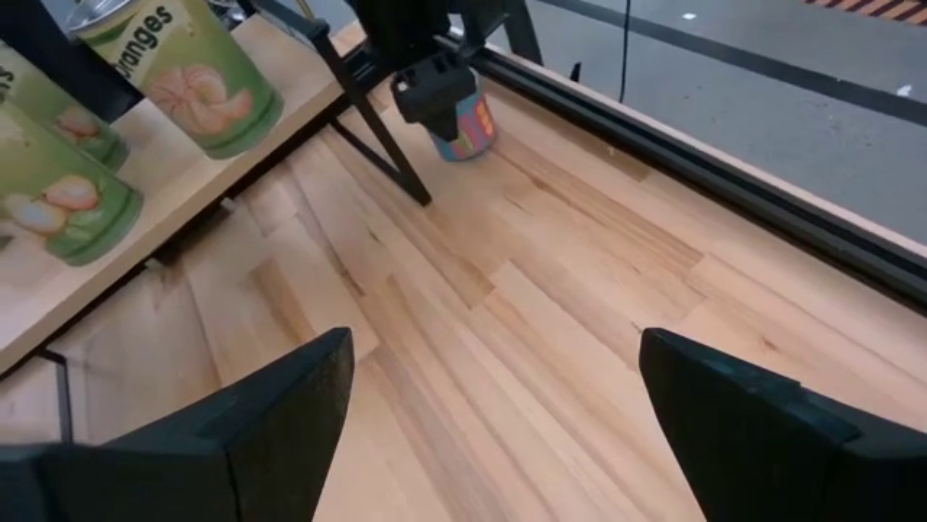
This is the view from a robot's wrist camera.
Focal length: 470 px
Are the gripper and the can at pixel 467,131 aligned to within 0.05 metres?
yes

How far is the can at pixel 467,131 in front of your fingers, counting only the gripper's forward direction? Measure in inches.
13.3 inches

